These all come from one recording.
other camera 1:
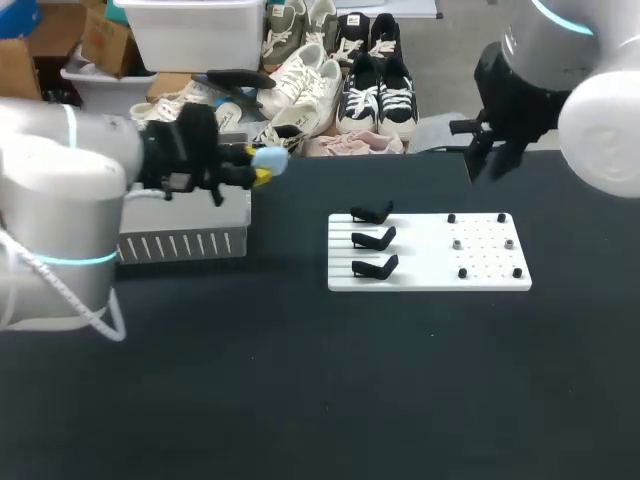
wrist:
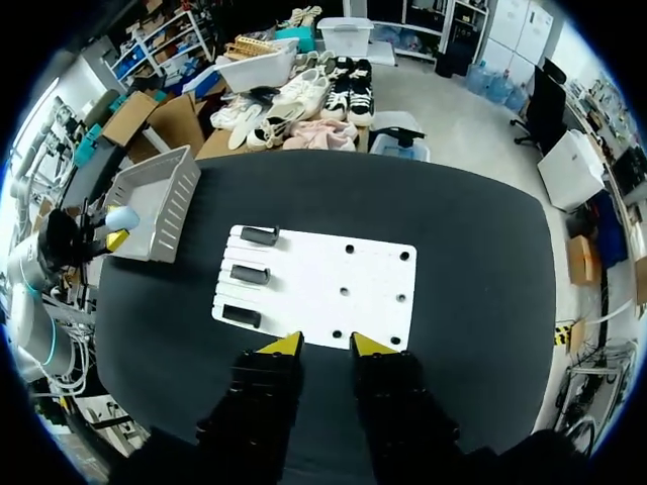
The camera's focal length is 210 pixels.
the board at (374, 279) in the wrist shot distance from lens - 29.2cm
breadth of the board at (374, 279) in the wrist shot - 16.0cm
